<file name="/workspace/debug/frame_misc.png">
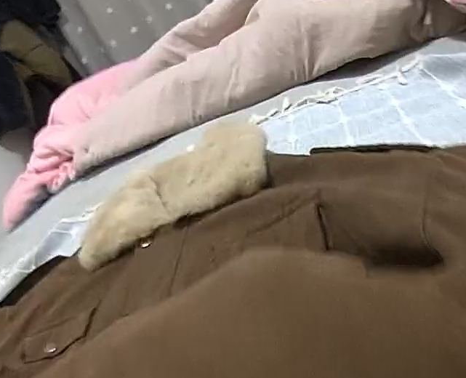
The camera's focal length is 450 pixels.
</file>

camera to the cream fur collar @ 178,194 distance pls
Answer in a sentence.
The estimated depth of the cream fur collar @ 178,194 from the camera is 20.3 inches.

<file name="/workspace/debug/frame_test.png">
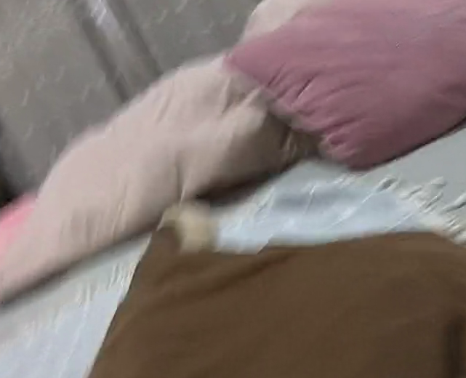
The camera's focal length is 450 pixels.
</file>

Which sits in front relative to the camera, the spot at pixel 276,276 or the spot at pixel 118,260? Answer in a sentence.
Of the spot at pixel 276,276 and the spot at pixel 118,260, the camera is closer to the spot at pixel 276,276.

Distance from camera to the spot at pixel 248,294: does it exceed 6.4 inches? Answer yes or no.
Yes

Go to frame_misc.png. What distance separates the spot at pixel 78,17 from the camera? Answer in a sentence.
Relative to the camera, the spot at pixel 78,17 sits at a depth of 86.7 inches.

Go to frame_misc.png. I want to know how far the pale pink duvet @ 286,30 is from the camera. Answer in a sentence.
Along the camera's viewing axis, the pale pink duvet @ 286,30 is 30.2 inches out.

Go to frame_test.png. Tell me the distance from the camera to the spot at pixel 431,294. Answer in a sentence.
The camera sees the spot at pixel 431,294 at a depth of 8.5 inches.

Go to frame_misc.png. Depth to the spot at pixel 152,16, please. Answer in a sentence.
The spot at pixel 152,16 has a depth from the camera of 86.7 inches.

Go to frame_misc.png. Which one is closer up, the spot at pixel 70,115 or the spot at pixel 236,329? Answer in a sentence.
Between the spot at pixel 70,115 and the spot at pixel 236,329, the one closer to the camera is the spot at pixel 236,329.

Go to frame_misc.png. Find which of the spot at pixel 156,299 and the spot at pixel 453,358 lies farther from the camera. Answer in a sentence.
Between the spot at pixel 453,358 and the spot at pixel 156,299, the one that lies farther from the camera is the spot at pixel 156,299.

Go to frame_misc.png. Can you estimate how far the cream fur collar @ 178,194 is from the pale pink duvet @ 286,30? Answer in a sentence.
As the crow flies, the pale pink duvet @ 286,30 to the cream fur collar @ 178,194 is 16.2 inches.

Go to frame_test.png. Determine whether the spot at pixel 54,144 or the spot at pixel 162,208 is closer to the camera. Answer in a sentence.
Looking at the spot at pixel 54,144 and the spot at pixel 162,208, what sits nearer the lens is the spot at pixel 162,208.

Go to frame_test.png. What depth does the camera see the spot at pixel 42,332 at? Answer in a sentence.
The spot at pixel 42,332 lies at roughly 25.6 inches from the camera.

